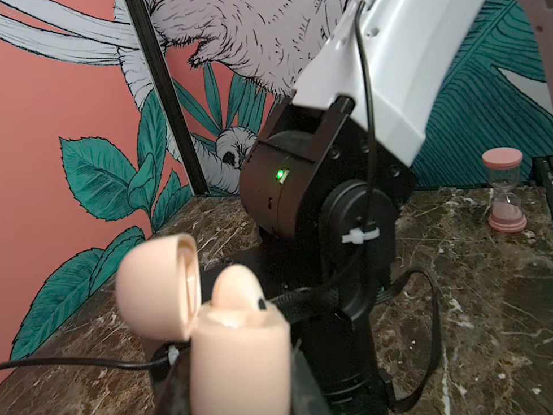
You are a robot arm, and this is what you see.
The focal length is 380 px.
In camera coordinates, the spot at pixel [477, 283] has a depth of 50.7cm.
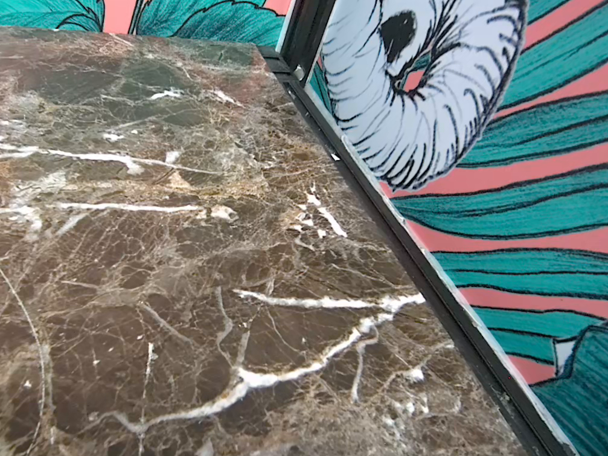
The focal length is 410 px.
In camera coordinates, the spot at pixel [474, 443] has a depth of 20.5cm.
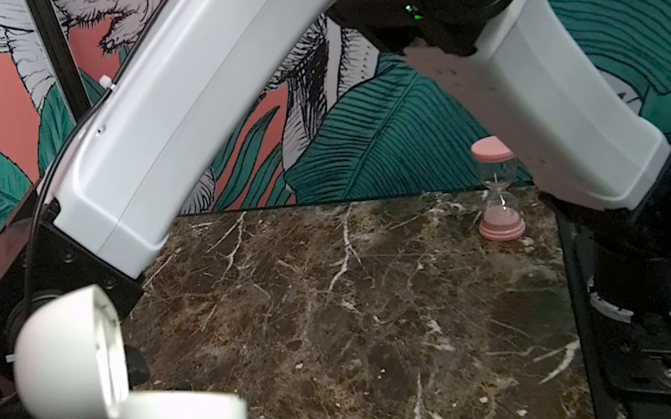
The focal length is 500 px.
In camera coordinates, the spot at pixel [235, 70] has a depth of 21.6cm.
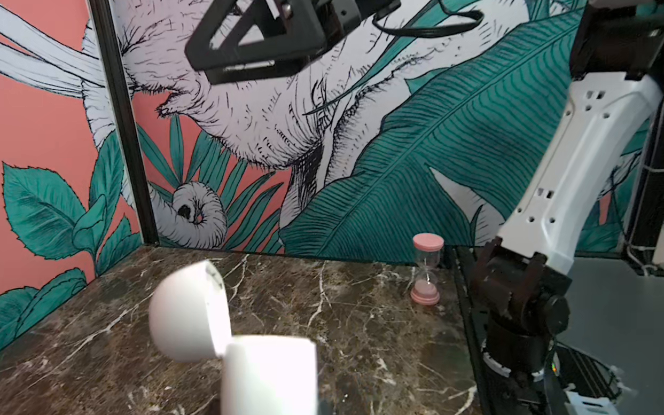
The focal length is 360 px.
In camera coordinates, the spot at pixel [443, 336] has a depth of 55.4cm.
